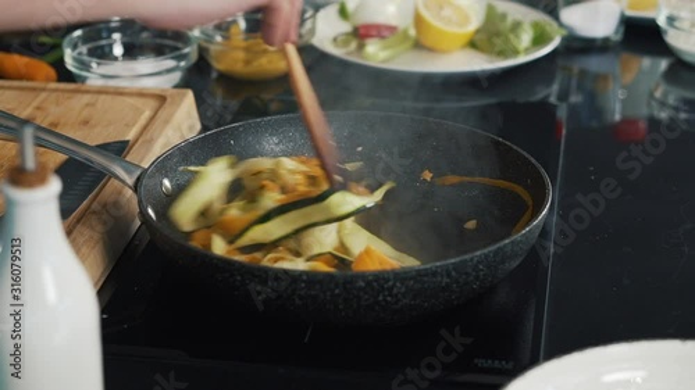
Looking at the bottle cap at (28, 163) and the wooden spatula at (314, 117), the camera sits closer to the bottle cap.
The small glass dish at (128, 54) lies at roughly 161.7 cm from the camera.
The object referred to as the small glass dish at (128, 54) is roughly 12.5 cm long.
